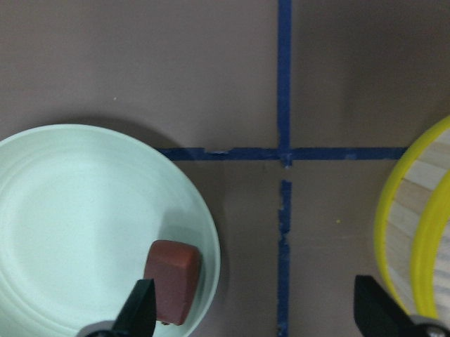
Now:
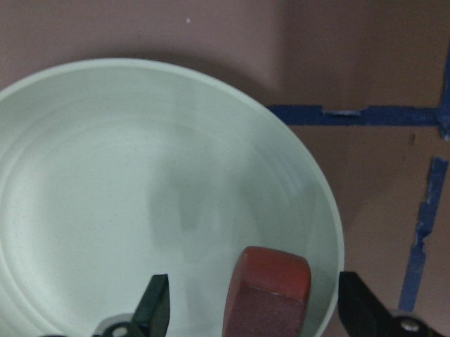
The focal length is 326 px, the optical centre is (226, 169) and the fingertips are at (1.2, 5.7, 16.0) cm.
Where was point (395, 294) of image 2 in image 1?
[274, 277]
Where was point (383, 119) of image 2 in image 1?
[244, 156]
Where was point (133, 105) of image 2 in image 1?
[81, 149]
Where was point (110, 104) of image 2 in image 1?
[66, 148]
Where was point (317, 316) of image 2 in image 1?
[209, 287]
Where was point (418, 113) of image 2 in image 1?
[265, 152]
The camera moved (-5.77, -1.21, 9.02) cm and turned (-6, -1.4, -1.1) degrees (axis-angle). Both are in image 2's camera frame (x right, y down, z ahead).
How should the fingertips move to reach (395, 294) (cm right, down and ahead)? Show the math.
In image 1: (274, 277)
Lens distortion: small
Without the rotation = (274, 277) rotated by (6, 1.4, 1.1) degrees = (279, 242)
Shift in x = 279 − 395 = -116 px
Pixels from centre = 279 − 226 = 53 px
Depth = (focal length × move right − pixels from centre × move ahead) ÷ shift = (326 × (-5.77) − 53 × 9.02) ÷ (-116) = (-1881.02 − 478.06) ÷ (-116) = -2359.08 ÷ (-116) = 20.3 cm
Right of the camera = (x − centre x) × depth ÷ focal length = (395 − 226) × 20.3 ÷ 326 = 10.5 cm
Down from the camera = (y − centre y) × depth ÷ focal length = (294 − 169) × 20.3 ÷ 326 = 7.8 cm
From the fingertips = (right, down, depth) − fingertips = (10.5, 7.8, 20.3) − (1.2, 5.7, 16.0) = (9.3, 2.1, 4.3) cm
Is that point where the fingertips would close? no
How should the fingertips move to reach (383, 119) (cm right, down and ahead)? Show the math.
In image 1: (244, 156)
Lens distortion: small
Without the rotation = (244, 156) rotated by (6, 1.4, 1.1) degrees = (253, 122)
Shift in x = 253 − 383 = -130 px
Pixels from centre = 253 − 226 = 27 px
Depth = (focal length × move right − pixels from centre × move ahead) ÷ shift = (326 × (-5.77) − 27 × 9.02) ÷ (-130) = (-1881.02 − 243.54) ÷ (-130) = -2124.56 ÷ (-130) = 16.3 cm
Right of the camera = (x − centre x) × depth ÷ focal length = (383 − 226) × 16.3 ÷ 326 = 7.8 cm
Down from the camera = (y − centre y) × depth ÷ focal length = (119 − 169) × 16.3 ÷ 326 = -2.5 cm
From the fingertips = (right, down, depth) − fingertips = (7.8, -2.5, 16.3) − (1.2, 5.7, 16.0) = (6.6, -8.2, 0.3) cm
Is that point where the fingertips would close? no
